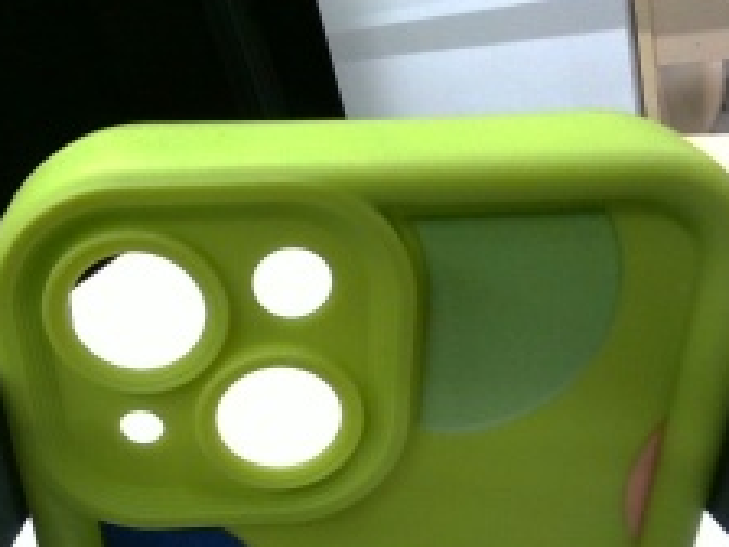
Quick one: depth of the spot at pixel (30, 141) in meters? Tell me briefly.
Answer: 1.34 meters from the camera.
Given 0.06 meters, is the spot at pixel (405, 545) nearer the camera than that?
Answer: No.
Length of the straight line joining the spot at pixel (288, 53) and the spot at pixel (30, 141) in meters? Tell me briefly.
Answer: That's roughly 0.59 meters.
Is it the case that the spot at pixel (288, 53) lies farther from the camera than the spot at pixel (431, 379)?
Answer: Yes.
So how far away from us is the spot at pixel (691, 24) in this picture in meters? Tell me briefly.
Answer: Around 1.38 meters.
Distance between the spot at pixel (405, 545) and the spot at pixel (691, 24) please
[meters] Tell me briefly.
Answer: The distance is about 1.51 meters.
